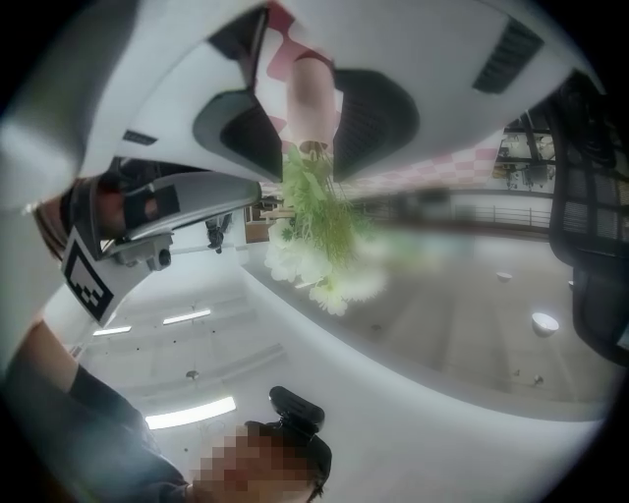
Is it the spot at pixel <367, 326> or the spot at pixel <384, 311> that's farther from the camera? the spot at pixel <384, 311>
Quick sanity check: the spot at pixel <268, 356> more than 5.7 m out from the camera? no
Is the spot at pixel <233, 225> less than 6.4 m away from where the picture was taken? yes
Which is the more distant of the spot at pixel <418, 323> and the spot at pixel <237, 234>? the spot at pixel <237, 234>
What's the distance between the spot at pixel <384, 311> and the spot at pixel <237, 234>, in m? 5.38 m
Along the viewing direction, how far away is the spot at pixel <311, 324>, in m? 1.90 m
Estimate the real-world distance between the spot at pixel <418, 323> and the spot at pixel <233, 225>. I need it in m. 6.44 m
